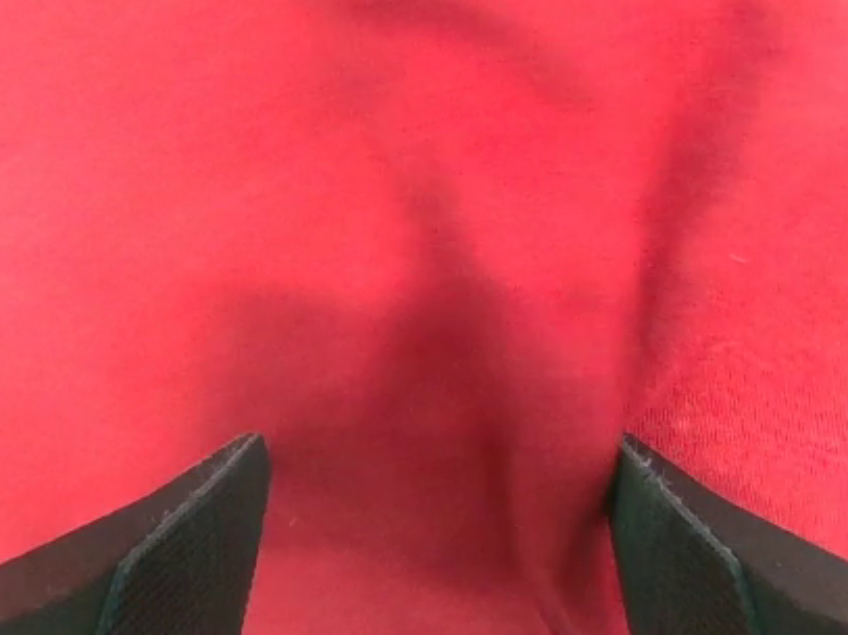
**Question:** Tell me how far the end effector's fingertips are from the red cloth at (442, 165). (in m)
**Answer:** 0.052 m

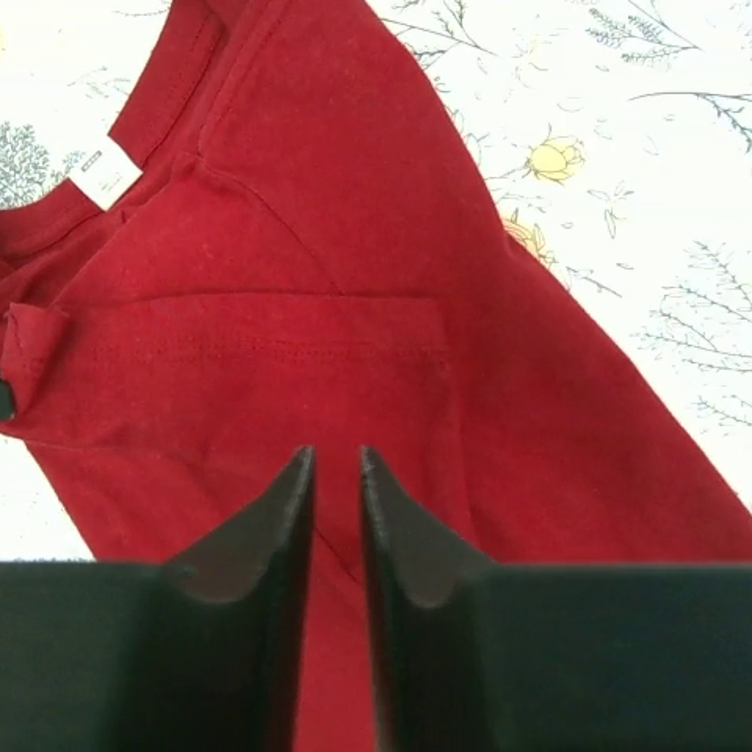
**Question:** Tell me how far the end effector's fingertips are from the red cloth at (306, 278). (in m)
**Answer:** 0.106 m

